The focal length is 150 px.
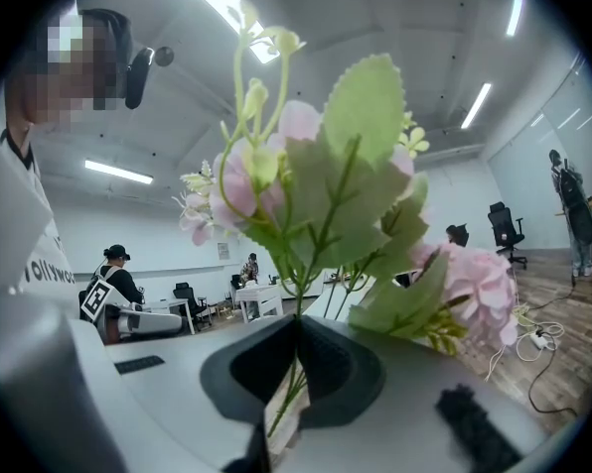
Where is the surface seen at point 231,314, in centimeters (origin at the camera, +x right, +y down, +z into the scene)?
(-171.3, 207.8, 354.1)

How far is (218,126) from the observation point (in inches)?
82.61

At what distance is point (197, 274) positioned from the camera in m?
3.876

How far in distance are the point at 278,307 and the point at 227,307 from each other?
116.61 inches

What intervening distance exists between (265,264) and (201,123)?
13.255 ft

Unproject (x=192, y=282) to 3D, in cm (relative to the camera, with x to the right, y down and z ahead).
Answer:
(-296.3, 128.3, 368.9)

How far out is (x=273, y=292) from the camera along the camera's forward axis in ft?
5.569

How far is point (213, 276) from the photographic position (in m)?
4.297

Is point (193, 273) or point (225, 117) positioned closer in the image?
point (225, 117)

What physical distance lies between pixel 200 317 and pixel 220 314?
543mm

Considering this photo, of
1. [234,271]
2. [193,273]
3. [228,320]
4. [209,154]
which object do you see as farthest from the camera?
[234,271]

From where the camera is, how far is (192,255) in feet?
12.695

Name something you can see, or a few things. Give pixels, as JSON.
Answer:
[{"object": "flowers", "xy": [317, 183]}]

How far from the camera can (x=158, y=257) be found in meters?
3.047

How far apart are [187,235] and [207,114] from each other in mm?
3304

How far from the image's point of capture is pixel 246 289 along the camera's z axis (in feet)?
9.080

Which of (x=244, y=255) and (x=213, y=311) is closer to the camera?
(x=213, y=311)

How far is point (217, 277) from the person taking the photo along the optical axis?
4405mm
